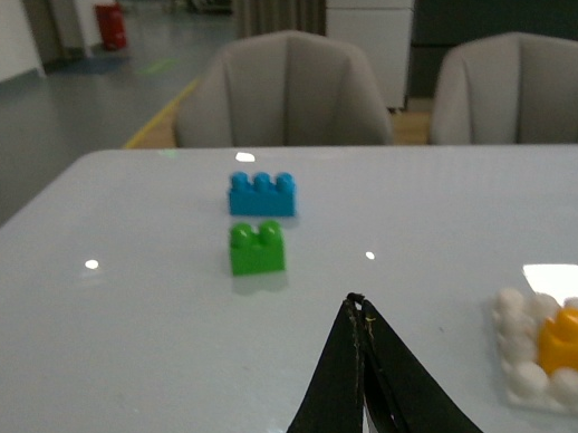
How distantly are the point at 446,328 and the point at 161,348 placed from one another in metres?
0.283

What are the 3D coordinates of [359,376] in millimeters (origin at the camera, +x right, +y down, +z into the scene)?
(12, 27, 75)

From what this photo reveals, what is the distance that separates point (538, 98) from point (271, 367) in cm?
91.1

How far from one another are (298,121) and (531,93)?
21.13 inches

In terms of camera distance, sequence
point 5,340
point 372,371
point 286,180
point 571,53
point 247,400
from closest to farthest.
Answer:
point 372,371 < point 247,400 < point 5,340 < point 286,180 < point 571,53

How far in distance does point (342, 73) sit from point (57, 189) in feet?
2.042

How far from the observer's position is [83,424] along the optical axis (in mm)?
373

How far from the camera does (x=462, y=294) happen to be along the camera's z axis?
0.487 metres

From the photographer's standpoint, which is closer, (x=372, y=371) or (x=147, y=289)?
(x=372, y=371)

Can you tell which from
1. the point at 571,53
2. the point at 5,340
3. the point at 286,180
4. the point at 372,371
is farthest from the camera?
the point at 571,53

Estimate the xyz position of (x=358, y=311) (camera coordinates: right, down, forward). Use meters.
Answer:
(0.015, 0.020, 0.092)

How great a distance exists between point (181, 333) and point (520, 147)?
28.36 inches

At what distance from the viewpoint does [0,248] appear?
1.998 ft

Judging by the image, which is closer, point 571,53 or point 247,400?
point 247,400

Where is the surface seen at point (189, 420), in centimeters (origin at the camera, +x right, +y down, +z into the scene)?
(-8.1, 16.6, 37.0)

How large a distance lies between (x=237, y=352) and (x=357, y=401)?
377mm

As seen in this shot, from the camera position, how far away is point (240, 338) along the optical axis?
444 millimetres

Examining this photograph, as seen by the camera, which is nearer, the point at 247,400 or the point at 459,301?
the point at 247,400

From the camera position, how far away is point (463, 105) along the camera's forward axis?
3.183 feet

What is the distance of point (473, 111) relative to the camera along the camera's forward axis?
3.250ft

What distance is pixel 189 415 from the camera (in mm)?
374

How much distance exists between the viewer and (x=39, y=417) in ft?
1.253

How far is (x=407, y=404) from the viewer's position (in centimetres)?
6.8
